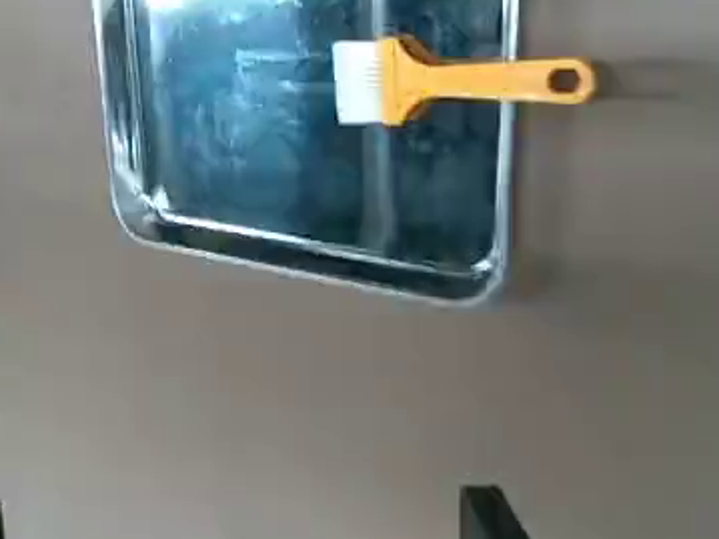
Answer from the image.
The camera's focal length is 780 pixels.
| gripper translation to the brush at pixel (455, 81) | Right: 4 inches, then up: 4 inches, then forward: 9 inches. |
